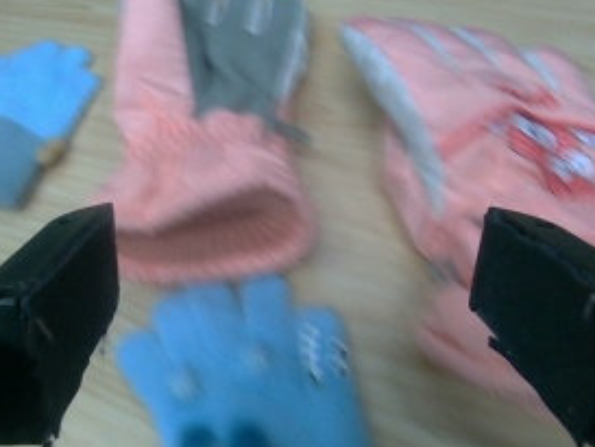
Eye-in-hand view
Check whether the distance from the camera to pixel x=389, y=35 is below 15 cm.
no
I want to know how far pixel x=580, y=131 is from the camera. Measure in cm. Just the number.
21
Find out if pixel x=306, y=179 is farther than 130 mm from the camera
yes
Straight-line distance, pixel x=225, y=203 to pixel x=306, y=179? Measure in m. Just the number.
0.07
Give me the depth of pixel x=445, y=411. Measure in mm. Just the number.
180
